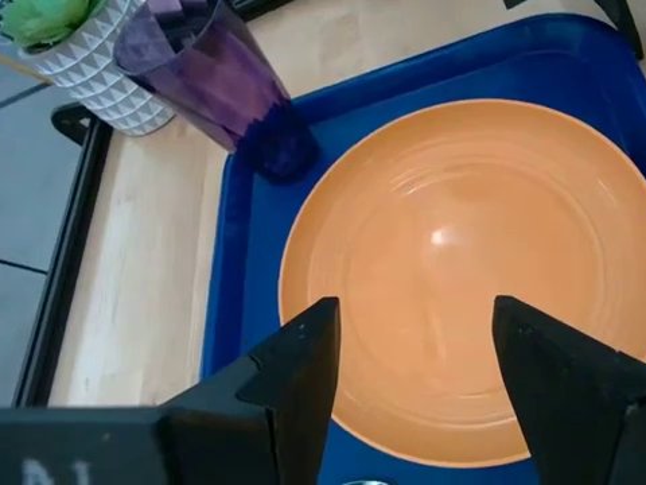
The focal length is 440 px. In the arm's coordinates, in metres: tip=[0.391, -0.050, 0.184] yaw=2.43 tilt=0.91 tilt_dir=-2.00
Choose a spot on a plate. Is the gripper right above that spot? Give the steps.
Plate: pixel (477, 270)
Spot straight below the gripper: (501, 417)
Error right in the picture ≈ -0.003 m
Error up in the picture ≈ 0.094 m
Picture right, in the arm's axes = (cos(yaw), sin(yaw)) = (cos(2.43), sin(2.43)) = (-0.757, 0.653)
Picture up, in the arm's axes = (-sin(yaw), cos(yaw)) = (-0.653, -0.757)
Move = error right × picture right + error up × picture up = -0.003 × (-0.757, 0.653) + 0.094 × (-0.653, -0.757) = (-0.059, -0.073) m
Goal = tip + move = (0.391, -0.050) + (-0.059, -0.073) = (0.332, -0.123) m
Distance to move = √((-0.059)² + (-0.073)²) = 0.094 m
Lined up (within 0.02 m)? 0.094 ≥ 0.02, so no
